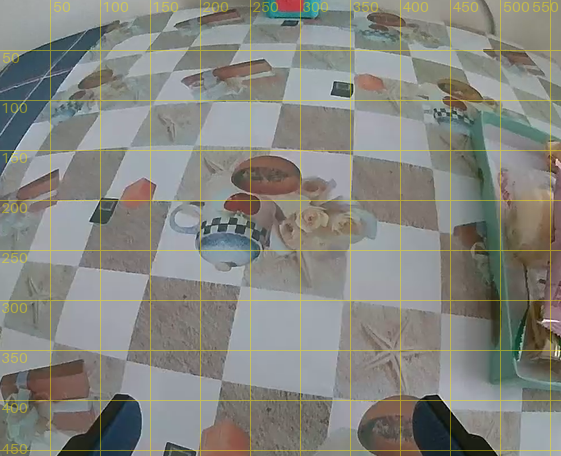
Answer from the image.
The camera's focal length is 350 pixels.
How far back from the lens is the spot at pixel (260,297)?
21.5 cm
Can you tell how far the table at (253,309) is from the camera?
21.1 cm
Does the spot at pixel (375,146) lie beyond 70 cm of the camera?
No
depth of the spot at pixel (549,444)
14.7 cm
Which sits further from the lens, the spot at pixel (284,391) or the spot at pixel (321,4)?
The spot at pixel (321,4)
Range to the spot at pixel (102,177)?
28.1 cm
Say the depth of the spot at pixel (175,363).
19.4 cm
